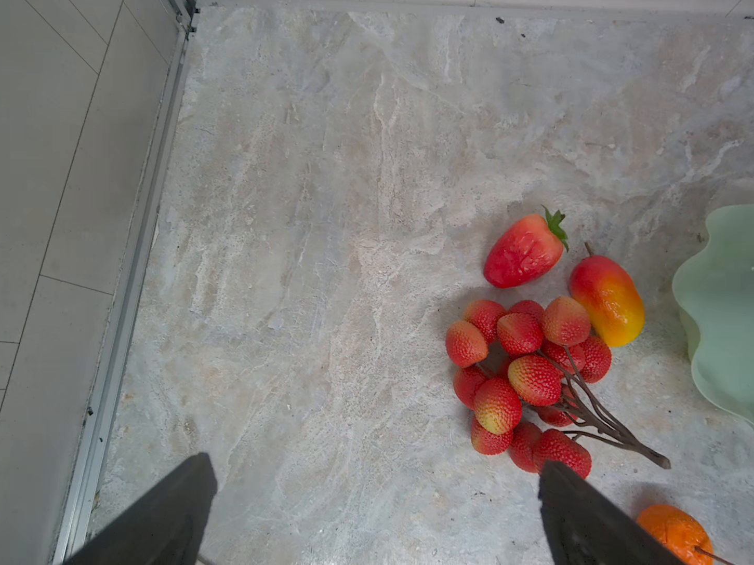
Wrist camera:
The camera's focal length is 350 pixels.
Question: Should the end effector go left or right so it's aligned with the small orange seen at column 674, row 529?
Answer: right

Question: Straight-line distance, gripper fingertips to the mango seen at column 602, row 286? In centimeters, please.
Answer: 30.0

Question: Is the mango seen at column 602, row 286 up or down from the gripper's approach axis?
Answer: down

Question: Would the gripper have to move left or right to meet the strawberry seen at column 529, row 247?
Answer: right

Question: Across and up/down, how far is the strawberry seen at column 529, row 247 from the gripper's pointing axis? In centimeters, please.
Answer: 13.7 right, 5.3 down

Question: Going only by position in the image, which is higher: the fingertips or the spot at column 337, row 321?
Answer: the spot at column 337, row 321

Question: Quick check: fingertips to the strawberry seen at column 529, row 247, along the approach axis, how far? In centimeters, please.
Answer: 23.5

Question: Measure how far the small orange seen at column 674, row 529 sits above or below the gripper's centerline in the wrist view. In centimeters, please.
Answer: 22.1 down

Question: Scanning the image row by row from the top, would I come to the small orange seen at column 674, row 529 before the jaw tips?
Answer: no

